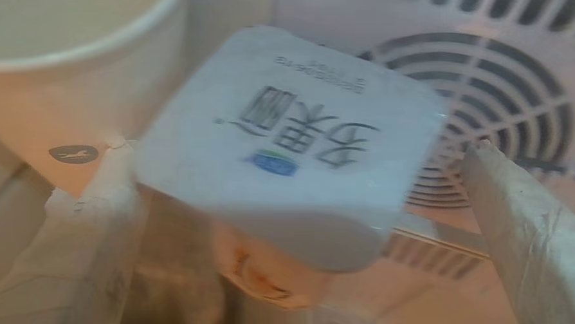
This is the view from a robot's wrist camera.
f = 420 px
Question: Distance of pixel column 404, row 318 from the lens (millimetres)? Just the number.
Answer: 266

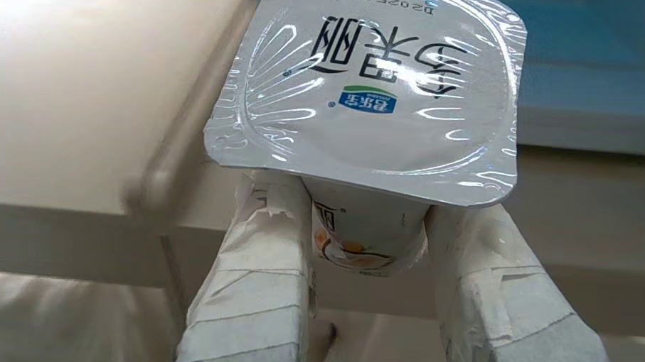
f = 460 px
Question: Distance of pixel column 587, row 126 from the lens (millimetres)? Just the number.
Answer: 372

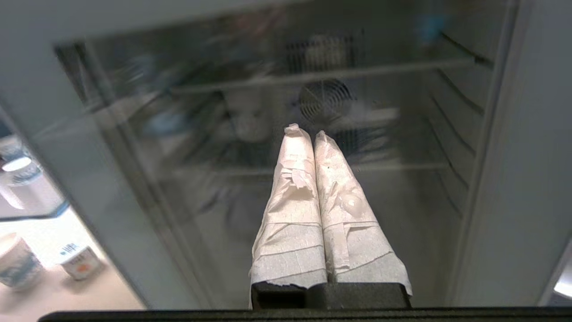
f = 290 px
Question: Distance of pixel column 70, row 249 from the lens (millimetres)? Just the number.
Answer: 526

